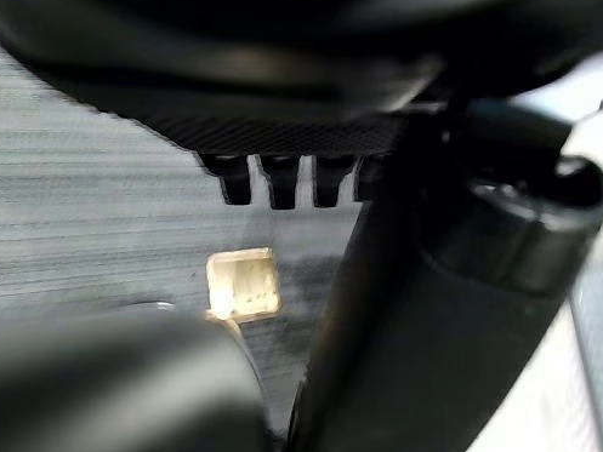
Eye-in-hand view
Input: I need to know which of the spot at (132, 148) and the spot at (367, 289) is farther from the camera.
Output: spot at (132, 148)
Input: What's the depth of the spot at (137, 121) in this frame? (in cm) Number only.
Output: 7.0
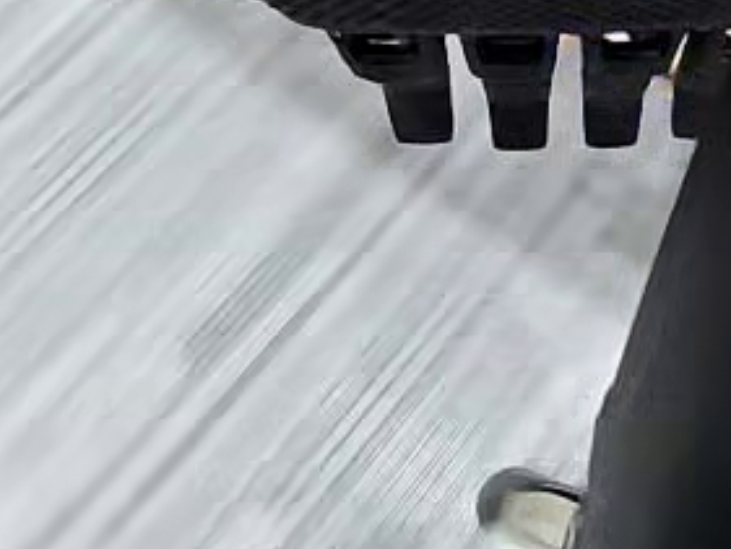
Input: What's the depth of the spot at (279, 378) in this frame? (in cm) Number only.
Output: 66.4
